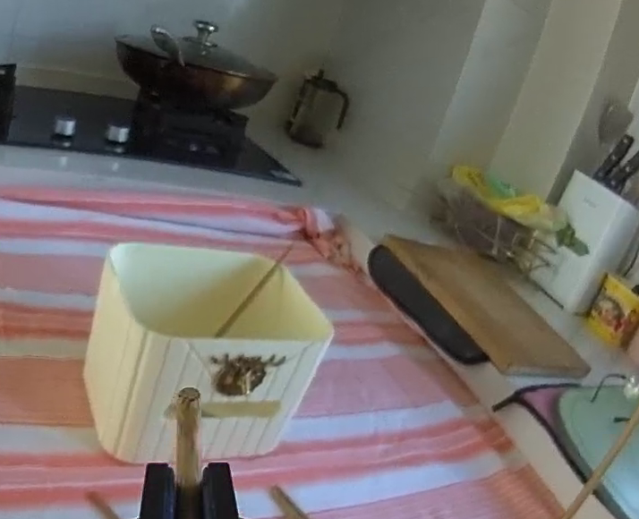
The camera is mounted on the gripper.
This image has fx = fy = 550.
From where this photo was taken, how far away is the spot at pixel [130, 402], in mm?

It's 355 mm away.

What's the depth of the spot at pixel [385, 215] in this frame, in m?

Close to 1.056 m.

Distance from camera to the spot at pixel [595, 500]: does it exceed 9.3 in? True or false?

True

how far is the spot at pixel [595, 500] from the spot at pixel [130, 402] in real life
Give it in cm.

They're about 47.3 cm apart.

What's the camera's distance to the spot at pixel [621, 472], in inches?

Its depth is about 20.5 in.

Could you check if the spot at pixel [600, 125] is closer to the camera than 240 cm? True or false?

True

